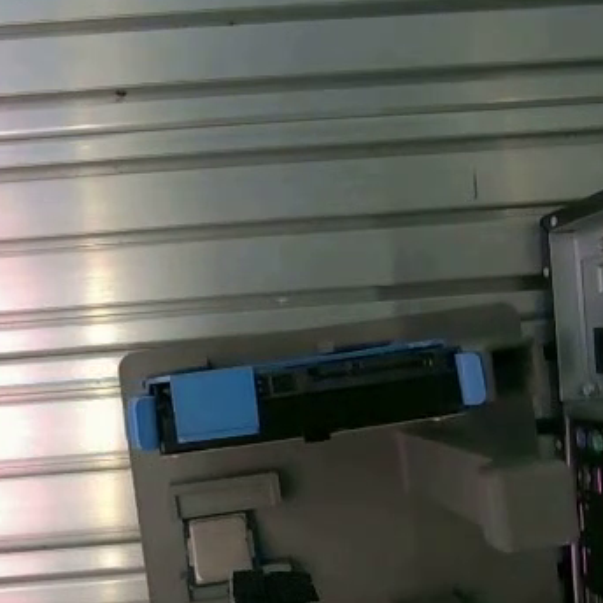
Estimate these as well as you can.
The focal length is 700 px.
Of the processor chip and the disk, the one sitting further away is the processor chip.
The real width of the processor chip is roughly 0.033 meters.
